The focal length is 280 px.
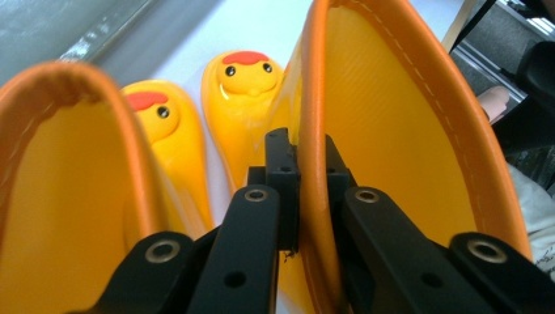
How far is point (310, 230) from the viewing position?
0.082 m

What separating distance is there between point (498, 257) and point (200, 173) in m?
0.187

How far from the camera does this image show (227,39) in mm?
277

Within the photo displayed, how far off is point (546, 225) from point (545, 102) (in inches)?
6.21

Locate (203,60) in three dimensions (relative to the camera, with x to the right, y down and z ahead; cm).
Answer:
(-6.9, -9.1, 26.8)

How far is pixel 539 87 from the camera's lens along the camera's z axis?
0.360 metres

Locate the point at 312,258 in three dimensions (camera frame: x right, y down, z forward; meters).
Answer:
(0.010, 0.029, 0.081)

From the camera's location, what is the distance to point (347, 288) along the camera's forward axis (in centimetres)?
7.4

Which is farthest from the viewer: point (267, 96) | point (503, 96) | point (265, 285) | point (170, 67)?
point (503, 96)

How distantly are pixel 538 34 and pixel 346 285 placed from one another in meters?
1.838

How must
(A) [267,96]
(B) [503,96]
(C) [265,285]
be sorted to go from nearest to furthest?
1. (C) [265,285]
2. (A) [267,96]
3. (B) [503,96]

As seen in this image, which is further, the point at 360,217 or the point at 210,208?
the point at 210,208

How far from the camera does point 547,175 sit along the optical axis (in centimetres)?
115.6

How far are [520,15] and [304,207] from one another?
179.8 cm

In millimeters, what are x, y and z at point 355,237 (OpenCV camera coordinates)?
(19, 20, 70)

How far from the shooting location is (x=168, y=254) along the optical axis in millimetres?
62

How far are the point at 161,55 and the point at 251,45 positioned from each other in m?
0.086

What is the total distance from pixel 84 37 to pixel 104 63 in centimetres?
2.9

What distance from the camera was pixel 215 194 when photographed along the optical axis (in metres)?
0.247

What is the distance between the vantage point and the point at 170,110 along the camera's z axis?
207mm

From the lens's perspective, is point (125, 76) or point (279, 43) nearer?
point (125, 76)

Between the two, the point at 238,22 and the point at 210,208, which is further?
the point at 238,22

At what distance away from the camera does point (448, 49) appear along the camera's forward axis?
35.1 cm
